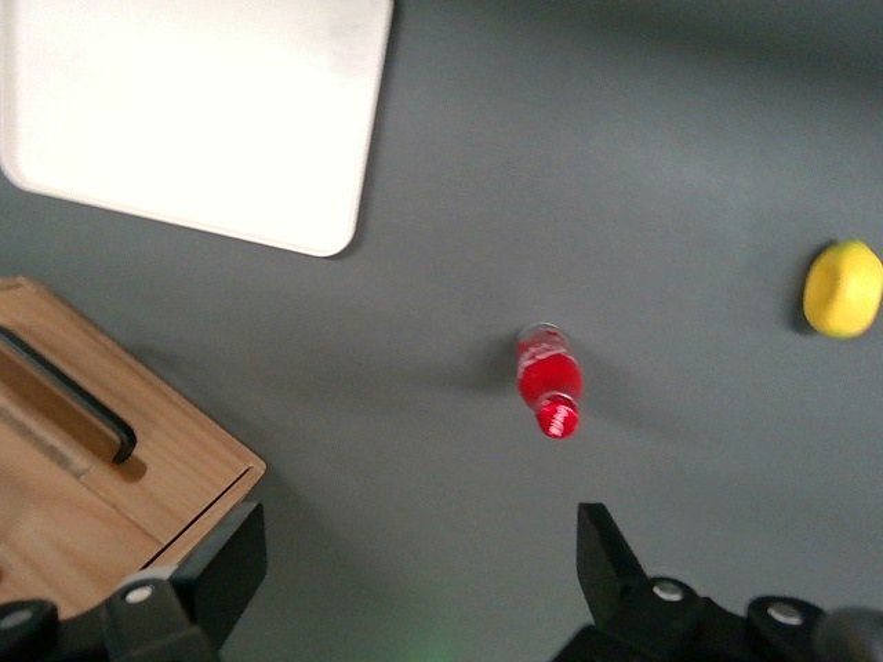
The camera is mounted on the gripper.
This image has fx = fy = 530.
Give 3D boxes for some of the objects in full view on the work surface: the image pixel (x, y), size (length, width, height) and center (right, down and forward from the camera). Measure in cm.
1. red bottle: [549, 379], [4.8, 4.1, 19.0], [8.9, 3.0, 44.9] cm

